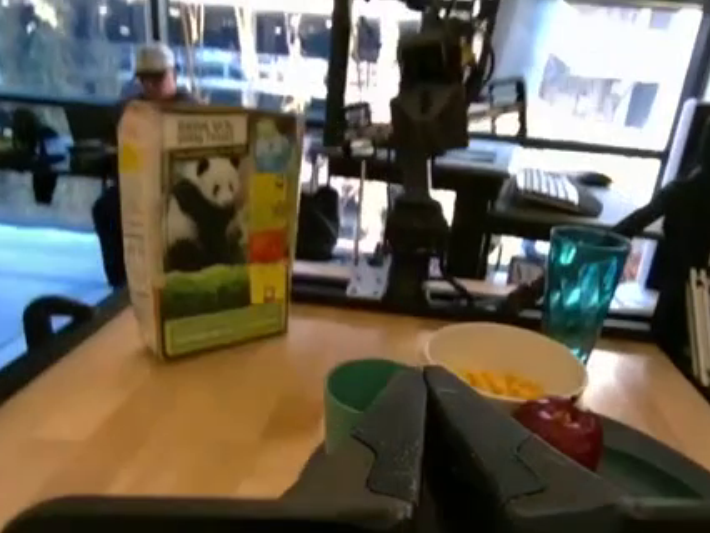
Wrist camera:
The box vs the small green cup, which is nearer the lens?
The small green cup.

The box — how wide is it in reality? Use cm.
18.7 cm.

